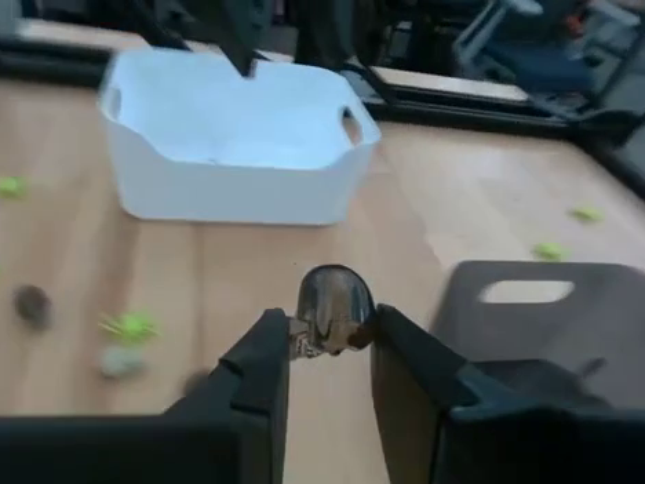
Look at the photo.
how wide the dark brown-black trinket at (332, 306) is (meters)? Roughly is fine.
I'd say 0.02 meters.
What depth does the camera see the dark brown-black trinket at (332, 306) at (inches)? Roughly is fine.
Somewhere near 4 inches.
